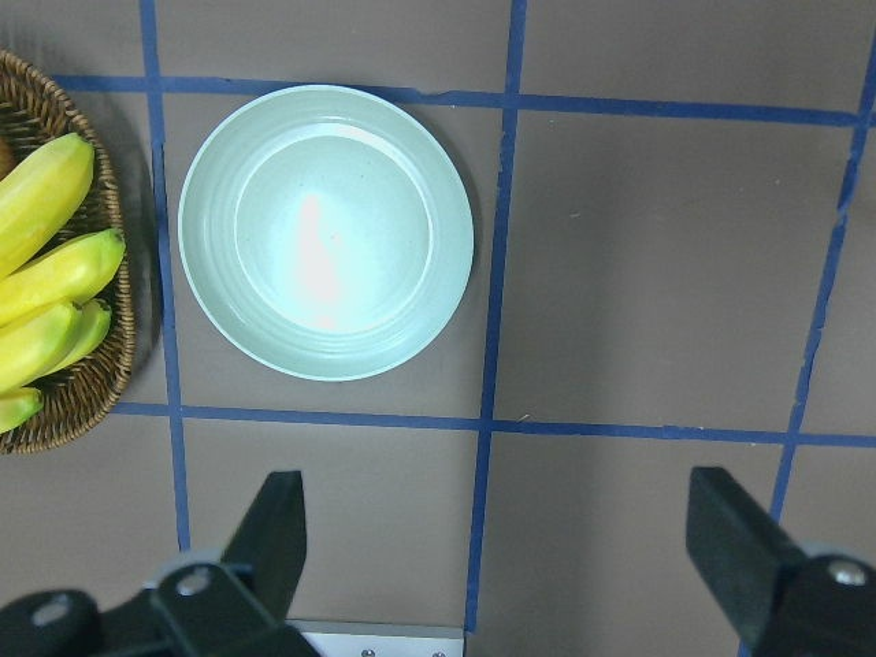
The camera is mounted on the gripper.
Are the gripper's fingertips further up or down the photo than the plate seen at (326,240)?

The gripper's fingertips are further down in the photo.

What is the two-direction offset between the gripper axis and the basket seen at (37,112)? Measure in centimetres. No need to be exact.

Move 29 cm left and 12 cm up.

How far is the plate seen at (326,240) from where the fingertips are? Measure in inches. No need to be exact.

13 in from the fingertips.

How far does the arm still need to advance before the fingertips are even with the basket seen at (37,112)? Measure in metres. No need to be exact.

Roughly 0.28 m ahead of the tips.

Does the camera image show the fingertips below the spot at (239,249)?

Yes.

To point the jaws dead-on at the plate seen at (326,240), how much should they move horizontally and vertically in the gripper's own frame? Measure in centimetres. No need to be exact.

The gripper should go 10 cm left and 4 cm up.

